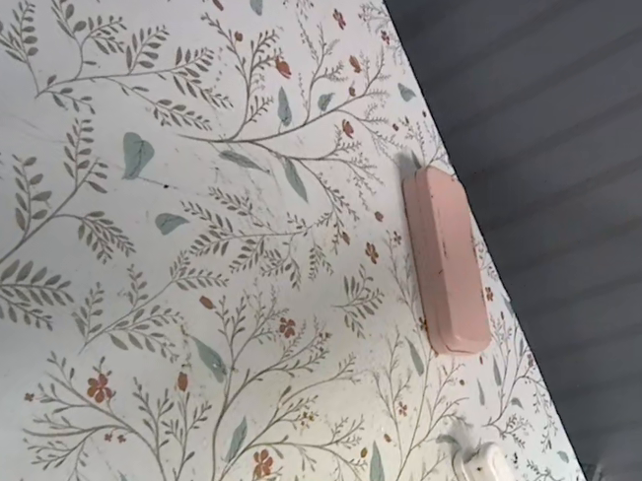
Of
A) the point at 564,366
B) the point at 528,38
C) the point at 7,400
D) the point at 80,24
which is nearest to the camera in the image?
the point at 7,400

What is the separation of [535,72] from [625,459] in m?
0.45

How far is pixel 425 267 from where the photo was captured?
0.59m

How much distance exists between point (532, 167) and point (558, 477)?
32.8 centimetres

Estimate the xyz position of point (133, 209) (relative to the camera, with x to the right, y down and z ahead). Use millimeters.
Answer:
(-98, -13, 400)

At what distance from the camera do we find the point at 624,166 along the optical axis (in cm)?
67.4

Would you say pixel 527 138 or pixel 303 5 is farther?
pixel 527 138

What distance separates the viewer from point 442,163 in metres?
0.70

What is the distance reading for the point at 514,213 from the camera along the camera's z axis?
2.481 ft

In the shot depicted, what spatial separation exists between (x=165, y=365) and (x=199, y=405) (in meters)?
0.03

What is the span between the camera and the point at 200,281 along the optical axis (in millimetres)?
415

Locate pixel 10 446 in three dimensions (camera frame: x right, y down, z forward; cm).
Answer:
(-12.9, 8.5, 31.0)

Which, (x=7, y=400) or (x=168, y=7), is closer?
(x=7, y=400)

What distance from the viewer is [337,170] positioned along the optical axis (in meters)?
0.56

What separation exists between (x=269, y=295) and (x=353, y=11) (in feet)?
1.05

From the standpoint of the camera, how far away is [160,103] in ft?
1.45

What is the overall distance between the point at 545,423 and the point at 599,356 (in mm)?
115

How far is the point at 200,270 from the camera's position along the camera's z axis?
419 mm

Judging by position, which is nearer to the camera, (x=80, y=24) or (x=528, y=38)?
(x=80, y=24)

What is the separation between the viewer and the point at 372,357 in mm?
510

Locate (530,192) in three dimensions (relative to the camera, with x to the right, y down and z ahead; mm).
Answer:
(241, -51, 739)

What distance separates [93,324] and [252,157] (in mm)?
172

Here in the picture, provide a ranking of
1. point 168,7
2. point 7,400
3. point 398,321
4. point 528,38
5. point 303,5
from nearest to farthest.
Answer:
point 7,400
point 168,7
point 398,321
point 303,5
point 528,38
